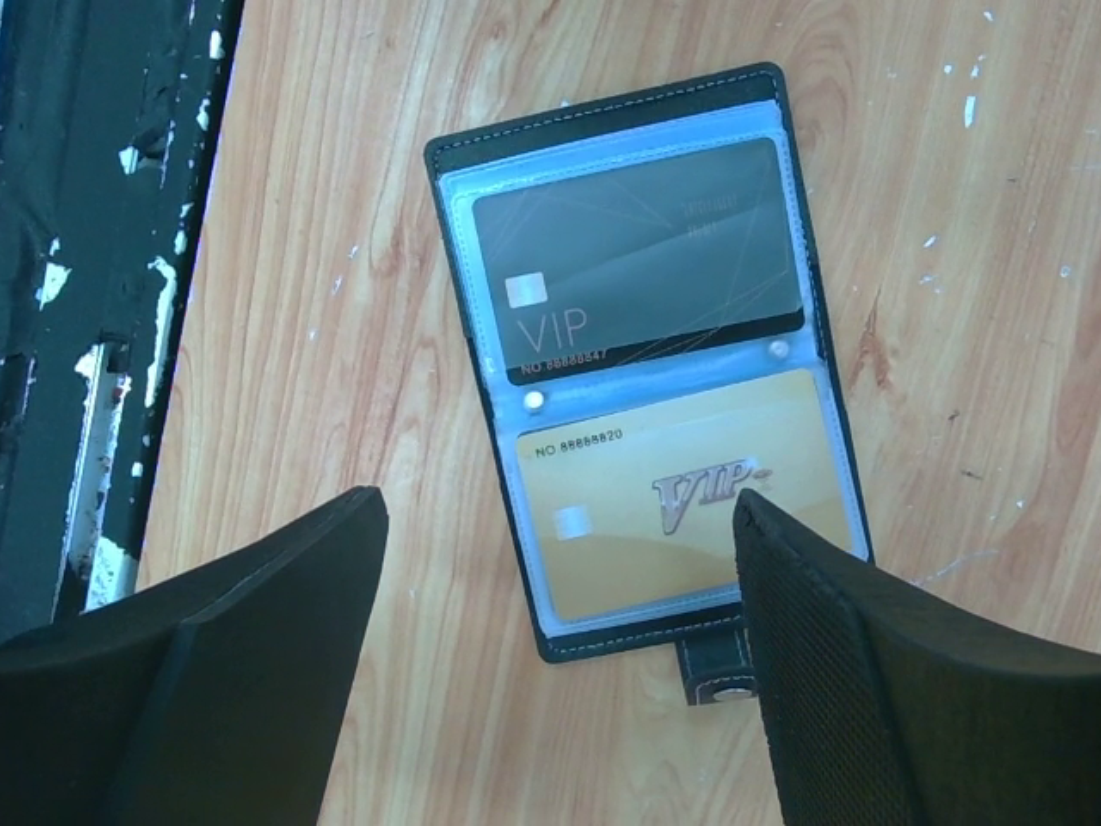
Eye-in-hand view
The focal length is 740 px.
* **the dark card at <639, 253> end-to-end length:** 8 centimeters
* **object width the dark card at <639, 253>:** 5 centimeters
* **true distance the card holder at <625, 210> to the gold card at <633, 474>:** 7 centimeters
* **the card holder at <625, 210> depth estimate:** 21 centimeters
